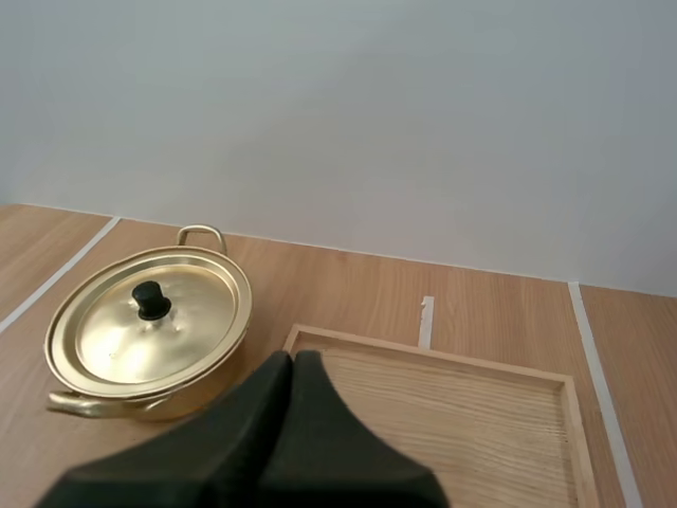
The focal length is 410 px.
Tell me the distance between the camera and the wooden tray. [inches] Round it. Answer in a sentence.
By my estimate, the wooden tray is 13 in from the camera.
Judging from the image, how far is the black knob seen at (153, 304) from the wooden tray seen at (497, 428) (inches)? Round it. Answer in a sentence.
Taking depth into account, the black knob seen at (153, 304) and the wooden tray seen at (497, 428) are 12 in apart.
